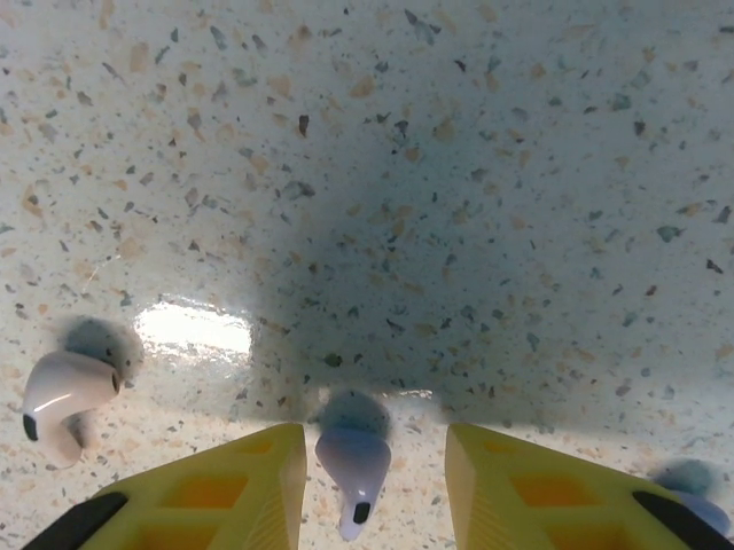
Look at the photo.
Prompt: Where along the depth axis is the surface at column 552, row 281, counting from the camera (meters)? A rough figure will do. Leave out the unit.
Response: 0.09

Prompt: How far does the inner pink bud near column 63, row 401 sit from the purple bud near column 352, row 464 (meters)? A rough figure will do. Leave out the unit.
Response: 0.06

Prompt: distance the surface at column 552, row 281 and the surface at column 257, row 225
Answer in meters. A rough figure will do. Leave out the unit.
Response: 0.06

Prompt: I'd like to know which is nearer the camera: the surface at column 690, row 524 or the purple bud near column 352, row 464.
Response: surface at column 690, row 524

Prompt: Tell me the distance between the surface at column 586, row 169 and the surface at column 100, row 501. Answer in meters. A rough figure will do. Leave out the unit.
Response: 0.09

Prompt: What depth would a depth sensor at the camera report for the inner pink bud near column 63, row 401 (meters)? A rough figure will do. Leave out the unit.
Response: 0.09

Prompt: Tell me the distance from the viewpoint to the surface at column 239, row 270. Answer in meters. A rough figure will do. Leave out the unit.
Response: 0.09

